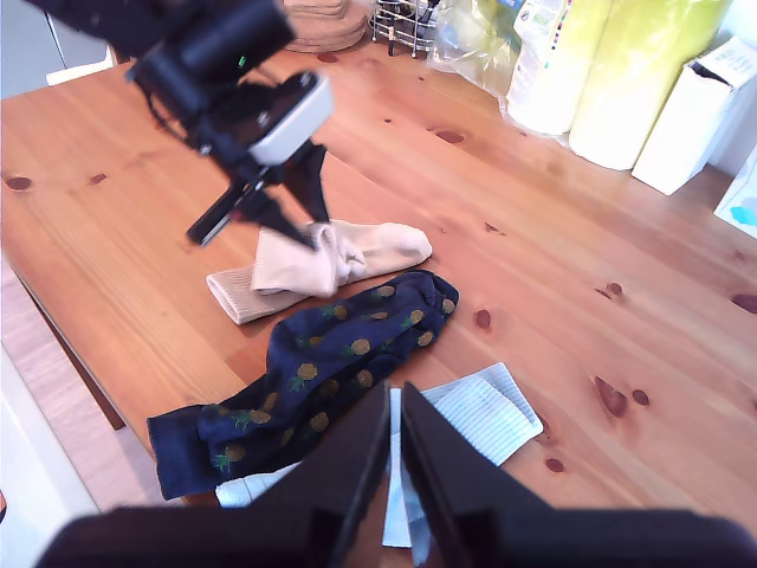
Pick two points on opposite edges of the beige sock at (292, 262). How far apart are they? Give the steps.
True size ~ 20.8 cm
Opposite edges: (210, 289), (409, 226)
Size in pixels = sqrt((409 - 210)**2 + (289 - 226)**2) = 209 px
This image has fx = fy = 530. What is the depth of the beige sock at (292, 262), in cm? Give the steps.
Distance = focal length * true size / size in pixels = 530 * 20.8 / 209 = 52.7 cm
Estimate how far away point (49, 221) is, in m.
0.572
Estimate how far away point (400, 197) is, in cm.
63.7
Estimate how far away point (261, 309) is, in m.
0.496
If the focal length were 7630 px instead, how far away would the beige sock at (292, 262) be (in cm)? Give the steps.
Distance = focal length * true size / size in pixels = 7630 * 20.8 / 209 = 759.3 cm
